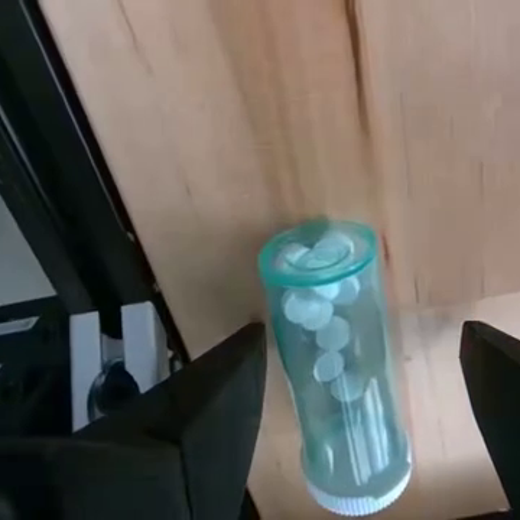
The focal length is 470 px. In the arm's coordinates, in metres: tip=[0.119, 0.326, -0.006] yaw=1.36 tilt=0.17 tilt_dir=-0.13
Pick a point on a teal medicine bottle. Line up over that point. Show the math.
Teal medicine bottle: at (337, 367)
Spot straight below the gripper: (372, 339)
Gap right in the picture: about -0.008 m
Gap up in the picture: about 0.004 m
Picture right, in the arm's axes = (cos(yaw), sin(yaw)) = (cos(1.36), sin(1.36)) = (0.209, 0.978)
Picture up, in the arm's axes = (-sin(yaw), cos(yaw)) = (-0.978, 0.209)
Move = gap right * picture right + gap up * picture up = -0.008 * (0.209, 0.978) + 0.004 * (-0.978, 0.209) = (-0.006, -0.007) m
New position = tip + move = (0.119, 0.326) + (-0.006, -0.007) = (0.113, 0.319) m
Distance to move = sqrt((-0.006)^2 + (-0.007)^2) = 0.009 m
Lined up to begin with (within 0.02 m)? 0.009 < 0.02, so yes
